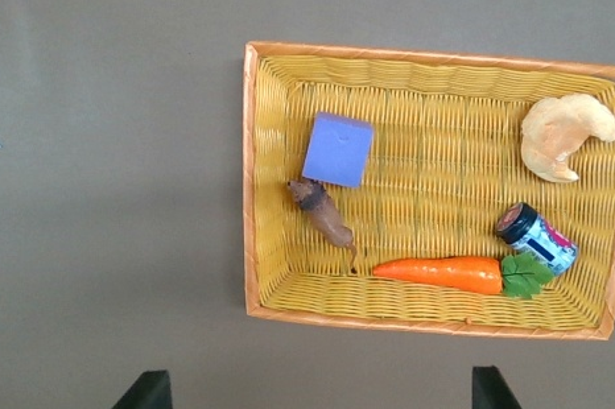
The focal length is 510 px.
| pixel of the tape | Not visible |
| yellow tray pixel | (271, 176) |
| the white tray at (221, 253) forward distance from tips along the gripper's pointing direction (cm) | Not in the image |
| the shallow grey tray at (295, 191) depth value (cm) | No shallow grey tray visible |
